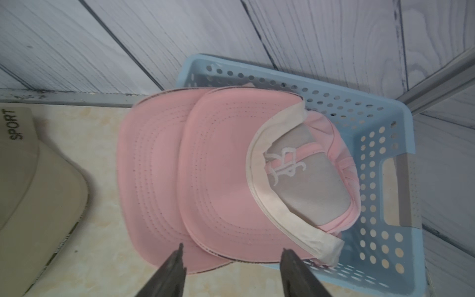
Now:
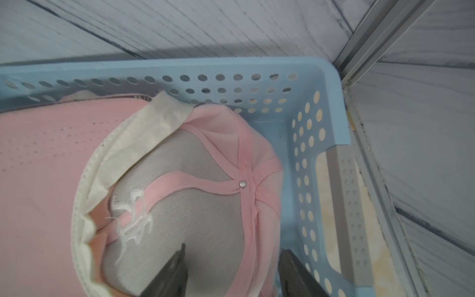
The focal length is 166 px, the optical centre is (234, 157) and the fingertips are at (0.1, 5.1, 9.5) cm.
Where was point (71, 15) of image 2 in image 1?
[267, 40]
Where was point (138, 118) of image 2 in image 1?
[292, 107]
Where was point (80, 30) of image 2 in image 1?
[263, 48]
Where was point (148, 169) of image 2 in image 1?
[296, 137]
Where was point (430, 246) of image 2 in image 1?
[437, 249]
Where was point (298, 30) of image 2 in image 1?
[376, 80]
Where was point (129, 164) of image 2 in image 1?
[282, 133]
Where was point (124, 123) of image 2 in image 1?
[287, 108]
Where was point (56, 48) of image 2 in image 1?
[241, 54]
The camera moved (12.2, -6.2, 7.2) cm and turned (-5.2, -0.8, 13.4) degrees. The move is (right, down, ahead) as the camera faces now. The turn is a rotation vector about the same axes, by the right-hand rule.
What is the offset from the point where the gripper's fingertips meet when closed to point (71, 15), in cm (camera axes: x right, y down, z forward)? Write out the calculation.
Same point in image 1: (267, 40)
Lens distortion: small
With the camera's turn undone = (267, 40) rotated by (5.2, 0.8, -13.4) degrees = (240, 10)
Shift in x = 240 - 71 = 169 px
Pixels from centre = 240 - 234 = 6 px
Depth = (focal length * move right - pixels from centre * move ahead) / shift = (166 * 12.2 - 6 * 7.2) / 169 = (2025.2 - 43.2) / 169 = 1982 / 169 = 11.7 cm
Right of the camera: about -11.4 cm
Down from the camera: about -9.4 cm
Offset = (right, down, depth) - fingertips = (-11.4, -9.4, 11.7) - (0.1, 5.1, 9.5) = (-11.5, -14.5, 2.2) cm
If I closed now, would that point be between the fingertips? no
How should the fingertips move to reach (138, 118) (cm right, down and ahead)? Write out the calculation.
Same point in image 1: (292, 107)
Lens distortion: small
With the camera's turn undone = (292, 107) rotated by (5.2, 0.8, -13.4) degrees = (281, 77)
Shift in x = 281 - 138 = 143 px
Pixels from centre = 281 - 234 = 47 px
Depth = (focal length * move right - pixels from centre * move ahead) / shift = (166 * 12.2 - 47 * 7.2) / 143 = (2025.2 - 338.4) / 143 = 1686.8 / 143 = 11.8 cm
Right of the camera: about -6.8 cm
Down from the camera: about -2.6 cm
Offset = (right, down, depth) - fingertips = (-6.8, -2.6, 11.8) - (0.1, 5.1, 9.5) = (-6.9, -7.7, 2.3) cm
If I closed now, would that point be between the fingertips? no
